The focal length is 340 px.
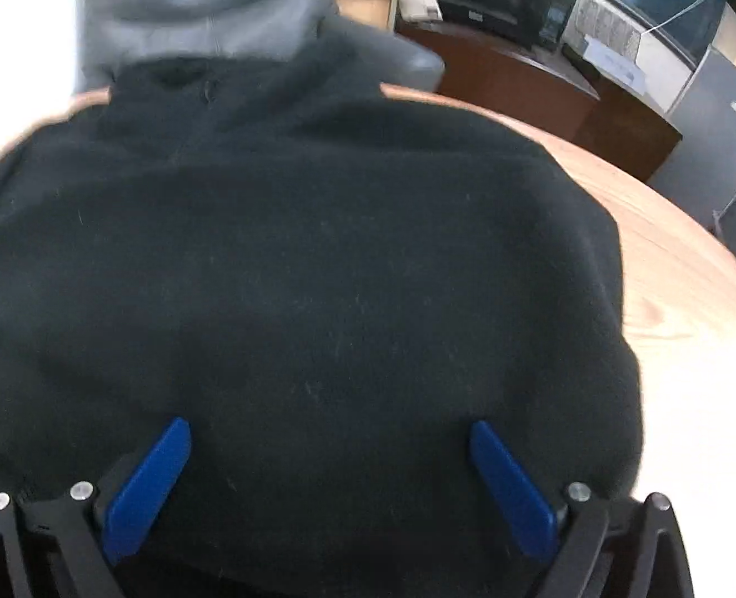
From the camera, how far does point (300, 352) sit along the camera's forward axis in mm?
112

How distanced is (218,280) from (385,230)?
68 millimetres

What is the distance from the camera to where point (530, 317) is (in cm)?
12.7

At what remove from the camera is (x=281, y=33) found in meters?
0.610

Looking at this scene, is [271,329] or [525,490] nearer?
[525,490]

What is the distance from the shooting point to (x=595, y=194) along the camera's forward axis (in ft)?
0.649

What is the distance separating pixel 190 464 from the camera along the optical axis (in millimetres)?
91

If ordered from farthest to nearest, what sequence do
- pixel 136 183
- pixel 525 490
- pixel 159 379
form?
1. pixel 136 183
2. pixel 159 379
3. pixel 525 490

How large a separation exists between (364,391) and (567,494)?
7.1cm

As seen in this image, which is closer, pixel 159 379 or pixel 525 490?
pixel 525 490

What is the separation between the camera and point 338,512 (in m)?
0.090

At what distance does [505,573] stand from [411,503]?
47mm

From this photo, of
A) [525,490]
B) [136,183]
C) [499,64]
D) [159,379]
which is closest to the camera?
[525,490]

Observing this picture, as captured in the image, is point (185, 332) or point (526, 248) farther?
point (526, 248)

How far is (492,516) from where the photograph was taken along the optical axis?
94 mm

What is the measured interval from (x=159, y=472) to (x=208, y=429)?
2.5cm

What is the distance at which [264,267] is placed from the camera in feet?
0.404

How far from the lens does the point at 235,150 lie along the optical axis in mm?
150

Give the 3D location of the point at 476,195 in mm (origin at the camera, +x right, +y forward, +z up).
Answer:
(51, 150, 49)

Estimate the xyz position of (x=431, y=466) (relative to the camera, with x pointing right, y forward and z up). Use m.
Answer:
(0.022, 0.101, -0.054)

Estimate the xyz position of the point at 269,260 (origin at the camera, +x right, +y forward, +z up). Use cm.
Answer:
(-3.7, 12.5, 1.5)

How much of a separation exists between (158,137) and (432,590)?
0.251 m

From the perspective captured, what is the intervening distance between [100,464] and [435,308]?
0.136 m
